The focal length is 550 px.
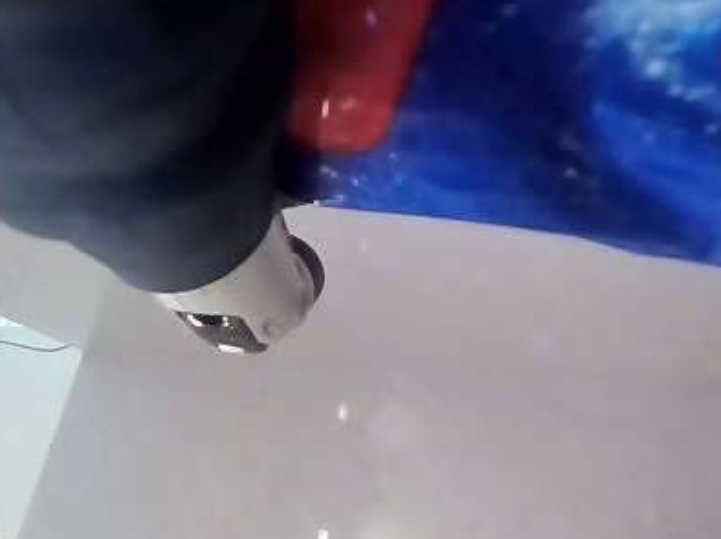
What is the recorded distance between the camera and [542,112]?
7.7 centimetres

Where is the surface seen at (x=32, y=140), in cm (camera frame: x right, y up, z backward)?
(-3.7, 1.5, -5.7)

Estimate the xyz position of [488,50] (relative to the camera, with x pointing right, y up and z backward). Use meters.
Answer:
(0.016, 0.028, -0.073)

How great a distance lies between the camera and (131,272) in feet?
0.296

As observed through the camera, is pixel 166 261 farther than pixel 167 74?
Yes

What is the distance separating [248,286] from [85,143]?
4.8 centimetres

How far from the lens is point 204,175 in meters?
0.071

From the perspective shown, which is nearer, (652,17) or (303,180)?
(652,17)

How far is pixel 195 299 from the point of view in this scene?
100mm

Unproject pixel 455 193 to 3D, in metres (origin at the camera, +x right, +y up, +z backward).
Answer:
(0.014, 0.012, -0.089)

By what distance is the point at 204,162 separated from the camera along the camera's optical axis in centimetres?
6.9

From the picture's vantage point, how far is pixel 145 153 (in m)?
0.063

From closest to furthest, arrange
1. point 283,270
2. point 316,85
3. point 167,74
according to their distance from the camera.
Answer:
point 167,74 → point 316,85 → point 283,270

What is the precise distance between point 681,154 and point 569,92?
0.053ft

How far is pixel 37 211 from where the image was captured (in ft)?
0.228

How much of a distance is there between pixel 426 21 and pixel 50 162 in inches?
1.94

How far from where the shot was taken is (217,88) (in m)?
0.063

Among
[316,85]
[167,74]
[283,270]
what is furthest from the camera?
[283,270]

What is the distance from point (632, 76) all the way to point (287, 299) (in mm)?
70

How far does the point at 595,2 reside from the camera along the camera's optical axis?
6.8 cm

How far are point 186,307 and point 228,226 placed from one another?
0.089ft
